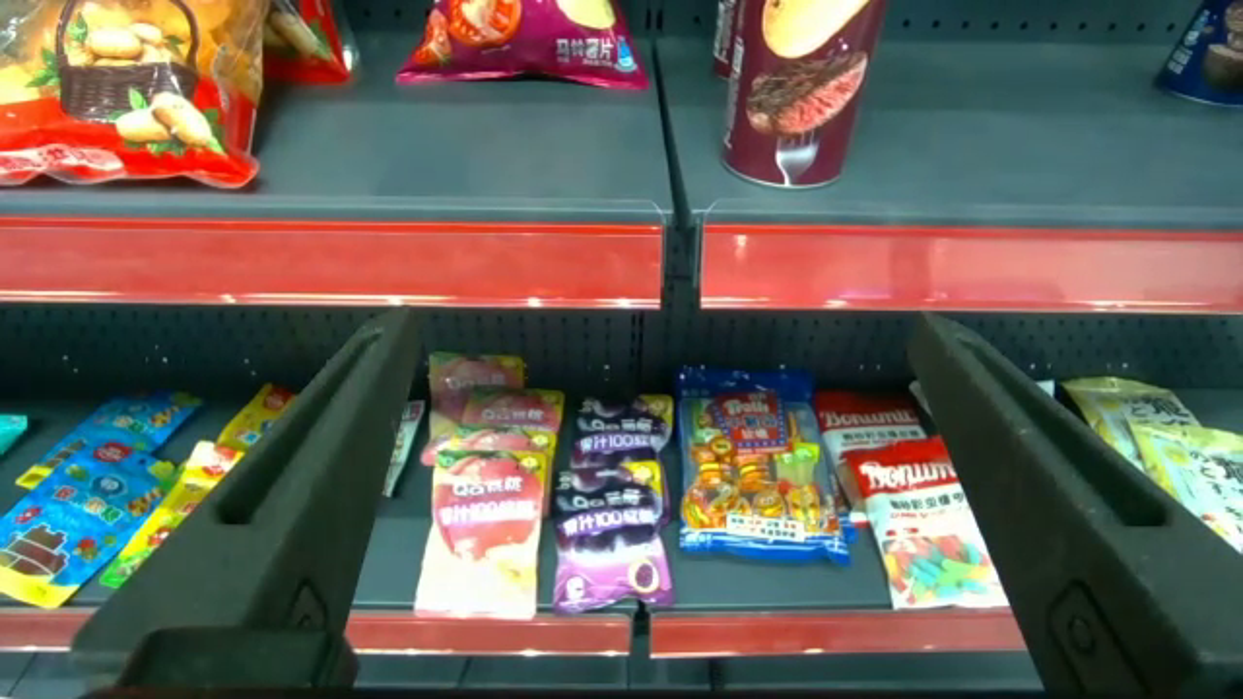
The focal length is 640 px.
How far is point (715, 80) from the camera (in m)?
0.46
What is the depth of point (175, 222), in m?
0.31
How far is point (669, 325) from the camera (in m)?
0.75
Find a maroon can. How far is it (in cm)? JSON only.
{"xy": [805, 41], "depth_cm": 28.7}
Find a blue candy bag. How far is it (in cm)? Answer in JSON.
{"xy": [762, 513], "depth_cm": 63.1}
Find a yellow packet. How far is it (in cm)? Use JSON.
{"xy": [1119, 404], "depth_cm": 77.6}
